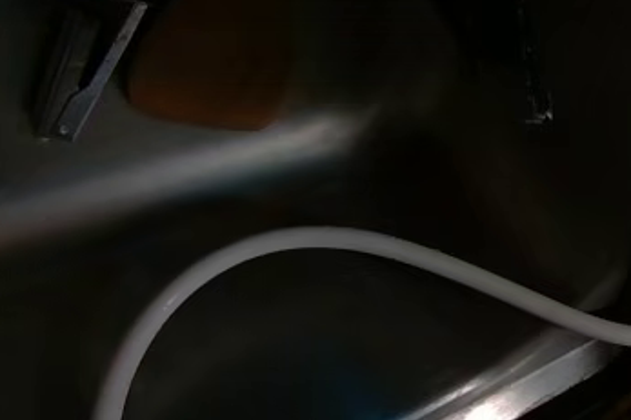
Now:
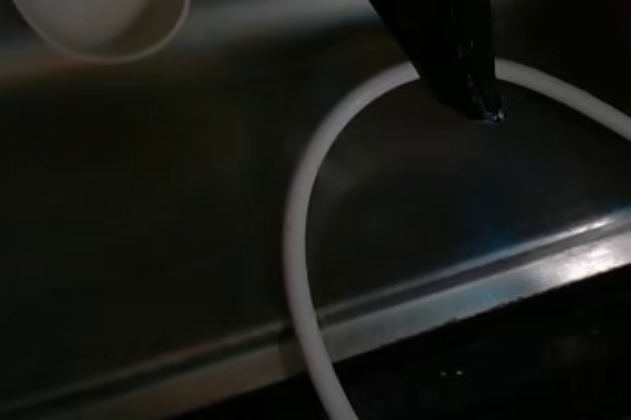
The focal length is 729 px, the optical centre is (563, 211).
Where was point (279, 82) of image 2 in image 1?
[76, 285]
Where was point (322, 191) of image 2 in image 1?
[139, 407]
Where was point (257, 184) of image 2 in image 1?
[52, 414]
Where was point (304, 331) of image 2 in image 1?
out of view
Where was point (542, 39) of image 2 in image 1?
[382, 196]
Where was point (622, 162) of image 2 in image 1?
[485, 316]
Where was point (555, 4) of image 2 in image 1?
[392, 159]
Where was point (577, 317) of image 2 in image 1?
out of view
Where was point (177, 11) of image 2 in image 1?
out of view
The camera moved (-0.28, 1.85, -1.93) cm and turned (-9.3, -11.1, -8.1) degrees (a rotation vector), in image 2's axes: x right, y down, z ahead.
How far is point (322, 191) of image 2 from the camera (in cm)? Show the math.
Same point in image 1: (139, 407)
Lens distortion: small
Without the rotation = (139, 407) rotated by (9.3, 11.1, 8.1) degrees = (305, 228)
Disparity in y = 228 − 191 = 37 px
Pixels from centre = 228 − 211 = 17 px
Depth = (focal length × move down − pixels from centre × move ahead) / disparity = (729 × 1.85 − 17 × (-1.93)) / 37 = (1348.65 − (-32.81)) / 37 = 1381.46 / 37 = 37.3 cm
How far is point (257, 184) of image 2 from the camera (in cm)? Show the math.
Same point in image 1: (52, 414)
Lens distortion: small
Without the rotation = (52, 414) rotated by (9.3, 11.1, 8.1) degrees = (236, 222)
Disparity in y = 222 − 184 = 38 px
Pixels from centre = 222 − 211 = 11 px
Depth = (focal length × move down − pixels from centre × move ahead) / disparity = (729 × 1.85 − 11 × (-1.93)) / 38 = (1348.65 − (-21.23)) / 38 = 1369.88 / 38 = 36.0 cm
